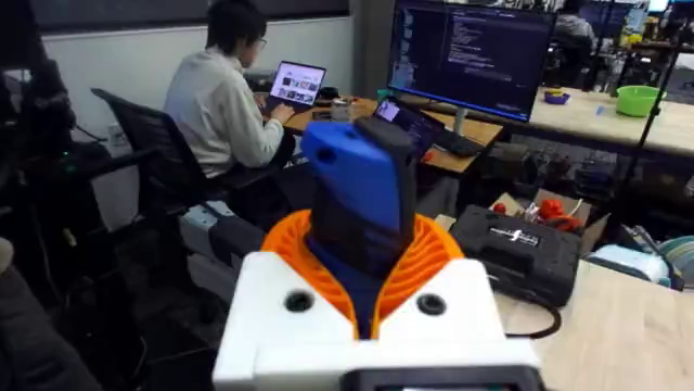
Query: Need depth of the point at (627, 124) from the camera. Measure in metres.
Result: About 1.930 m.
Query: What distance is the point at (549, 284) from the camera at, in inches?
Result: About 25.7 in.
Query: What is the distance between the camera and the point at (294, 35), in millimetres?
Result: About 2941 mm.
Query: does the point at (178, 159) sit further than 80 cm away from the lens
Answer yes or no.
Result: Yes.
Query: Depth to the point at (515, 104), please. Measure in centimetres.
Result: About 138.8 cm.
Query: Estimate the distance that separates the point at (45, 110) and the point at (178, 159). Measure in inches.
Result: About 18.6 in.
